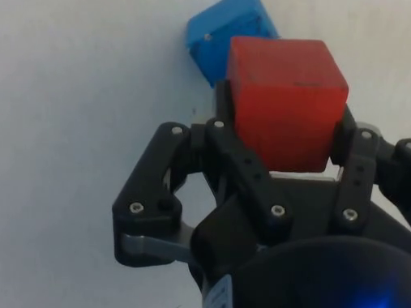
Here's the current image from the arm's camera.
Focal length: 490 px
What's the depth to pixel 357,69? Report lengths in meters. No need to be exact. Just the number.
0.37
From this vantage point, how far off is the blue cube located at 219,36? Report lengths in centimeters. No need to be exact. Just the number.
31
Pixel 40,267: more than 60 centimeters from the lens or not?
no
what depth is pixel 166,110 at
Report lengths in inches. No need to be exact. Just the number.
16
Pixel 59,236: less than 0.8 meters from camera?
yes
